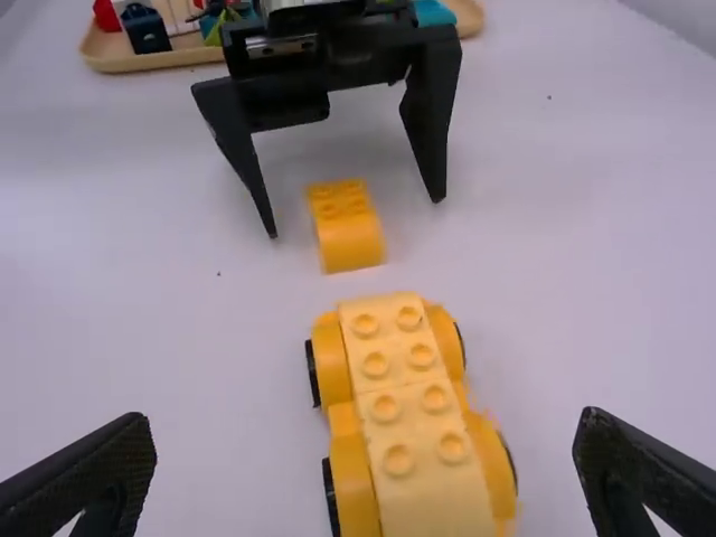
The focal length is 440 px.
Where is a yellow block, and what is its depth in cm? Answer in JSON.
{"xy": [351, 243], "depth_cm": 22.2}
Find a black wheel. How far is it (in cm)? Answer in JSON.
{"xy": [309, 346], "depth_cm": 17.0}
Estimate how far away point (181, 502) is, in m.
0.16
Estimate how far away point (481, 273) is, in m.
0.23
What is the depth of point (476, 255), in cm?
23.6
